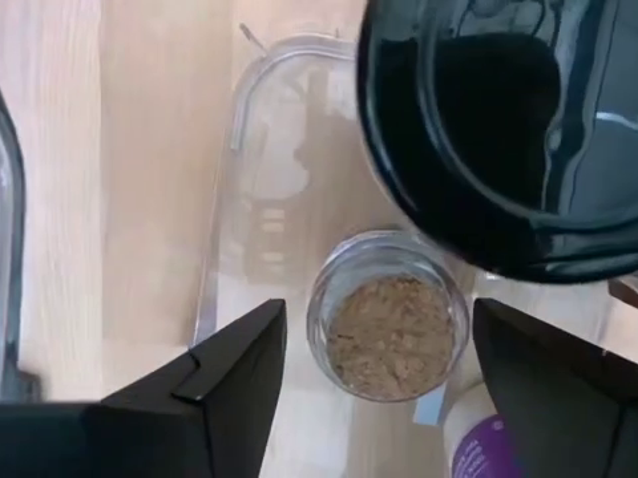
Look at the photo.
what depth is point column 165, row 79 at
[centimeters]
about 15.2 cm
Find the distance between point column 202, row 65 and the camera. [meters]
about 0.150 m
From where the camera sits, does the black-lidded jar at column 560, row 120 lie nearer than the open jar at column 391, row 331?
yes
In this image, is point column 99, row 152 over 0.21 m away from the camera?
no
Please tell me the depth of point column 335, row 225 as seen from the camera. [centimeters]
about 15.3 cm
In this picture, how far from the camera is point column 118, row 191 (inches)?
about 6.3 in
